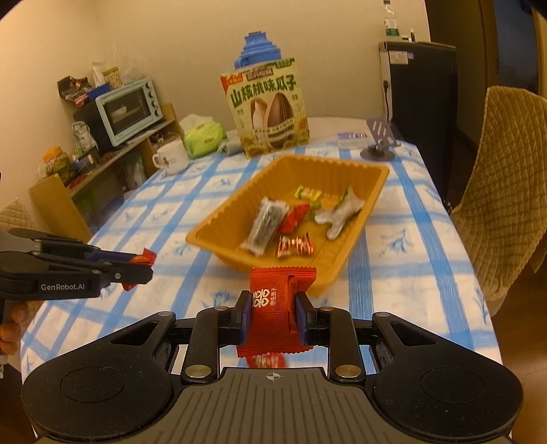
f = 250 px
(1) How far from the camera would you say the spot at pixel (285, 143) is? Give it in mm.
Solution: Around 676 mm
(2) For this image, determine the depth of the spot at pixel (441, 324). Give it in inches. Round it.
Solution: Around 9 in
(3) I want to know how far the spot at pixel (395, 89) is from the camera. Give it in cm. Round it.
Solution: Around 78 cm
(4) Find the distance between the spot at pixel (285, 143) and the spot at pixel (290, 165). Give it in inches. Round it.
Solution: Around 9 in
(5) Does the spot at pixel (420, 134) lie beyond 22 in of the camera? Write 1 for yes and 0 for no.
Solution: 1
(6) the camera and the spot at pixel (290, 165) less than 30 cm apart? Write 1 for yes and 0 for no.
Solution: 0
